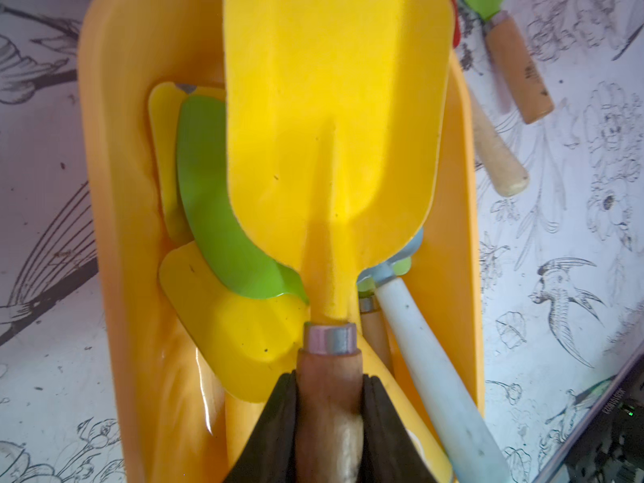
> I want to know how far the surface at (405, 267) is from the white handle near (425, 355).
2.1 inches.
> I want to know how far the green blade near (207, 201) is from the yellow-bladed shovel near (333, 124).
2.9 inches.
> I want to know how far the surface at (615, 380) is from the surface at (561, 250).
7.6 inches.
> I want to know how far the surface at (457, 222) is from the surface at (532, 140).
7.3 inches.
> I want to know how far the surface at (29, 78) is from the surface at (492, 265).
12.6 inches.
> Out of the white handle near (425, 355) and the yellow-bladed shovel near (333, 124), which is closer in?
The yellow-bladed shovel.
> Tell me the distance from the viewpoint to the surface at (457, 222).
5.8 inches.
